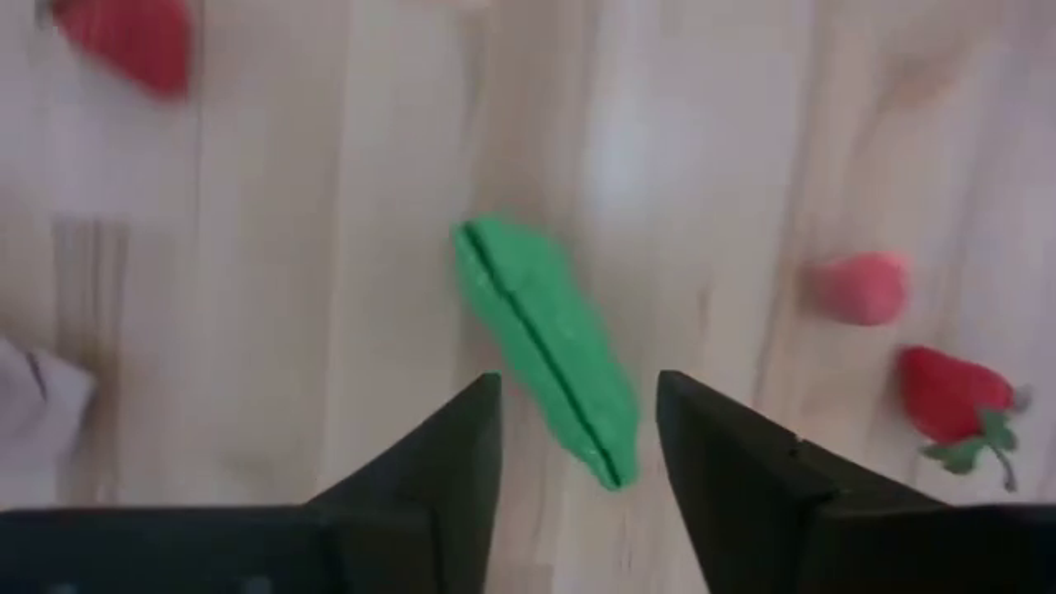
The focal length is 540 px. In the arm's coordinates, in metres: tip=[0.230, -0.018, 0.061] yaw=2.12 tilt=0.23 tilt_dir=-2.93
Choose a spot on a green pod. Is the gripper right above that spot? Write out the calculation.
Green pod: pixel (550, 350)
Where the gripper would land: (551, 334)
Gap right in the picture ≈ 0.000 m
Gap up in the picture ≈ -0.004 m
Picture right, in the arm's axes = (cos(yaw), sin(yaw)) = (cos(2.12), sin(2.12)) = (-0.522, 0.853)
Picture up, in the arm's axes = (-sin(yaw), cos(yaw)) = (-0.853, -0.522)
Move = gap right × picture right + gap up × picture up = 0.000 × (-0.522, 0.853) + (-0.004) × (-0.853, -0.522) = (0.003, 0.002) m
Target = tip + move = (0.230, -0.018) + (0.003, 0.002) = (0.233, -0.016) m
Distance to move = √(0.003² + 0.002²) = 0.004 m
Lined up (within 0.02 m)? 0.004 < 0.02, so yes
